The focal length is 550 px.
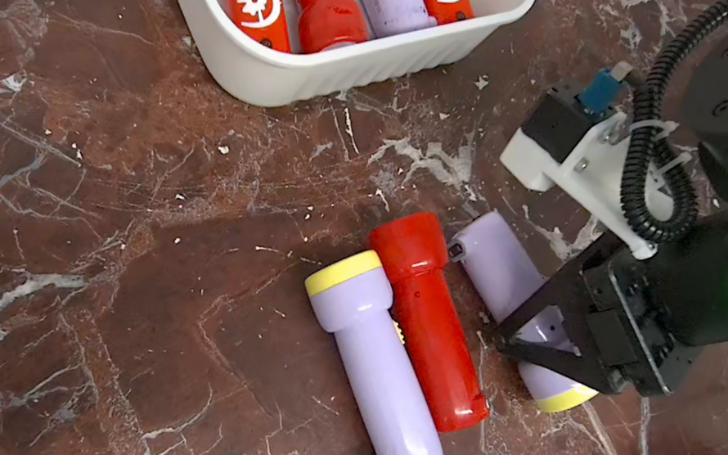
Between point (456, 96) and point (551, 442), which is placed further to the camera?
point (456, 96)

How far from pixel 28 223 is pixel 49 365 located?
0.073m

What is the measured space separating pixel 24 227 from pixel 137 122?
8.8cm

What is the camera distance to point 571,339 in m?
0.315

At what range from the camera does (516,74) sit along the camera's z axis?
481 millimetres

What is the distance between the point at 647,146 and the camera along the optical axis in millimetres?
273

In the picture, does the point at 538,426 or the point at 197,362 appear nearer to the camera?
the point at 197,362

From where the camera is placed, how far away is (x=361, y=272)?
305 millimetres

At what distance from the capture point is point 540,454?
0.371m

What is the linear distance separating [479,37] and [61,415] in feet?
1.119

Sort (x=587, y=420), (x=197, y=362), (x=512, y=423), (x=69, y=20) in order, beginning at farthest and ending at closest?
(x=587, y=420) > (x=512, y=423) > (x=69, y=20) > (x=197, y=362)

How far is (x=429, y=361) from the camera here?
1.077 ft

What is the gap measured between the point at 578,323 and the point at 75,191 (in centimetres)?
28.3

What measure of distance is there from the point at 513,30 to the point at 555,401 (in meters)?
0.290

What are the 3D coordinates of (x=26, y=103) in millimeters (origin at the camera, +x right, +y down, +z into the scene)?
(-192, -66, 295)

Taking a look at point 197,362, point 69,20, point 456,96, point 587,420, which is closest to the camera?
point 197,362

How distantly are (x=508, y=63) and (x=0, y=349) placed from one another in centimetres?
41.4

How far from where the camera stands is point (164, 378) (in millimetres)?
280

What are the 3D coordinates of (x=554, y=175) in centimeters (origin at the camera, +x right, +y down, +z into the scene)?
(9.6, -2.3, 31.0)

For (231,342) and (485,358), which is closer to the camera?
(231,342)

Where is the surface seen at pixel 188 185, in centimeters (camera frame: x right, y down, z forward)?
(-10.7, -2.3, 32.3)

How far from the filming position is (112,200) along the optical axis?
11.79 inches

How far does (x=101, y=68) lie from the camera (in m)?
0.323
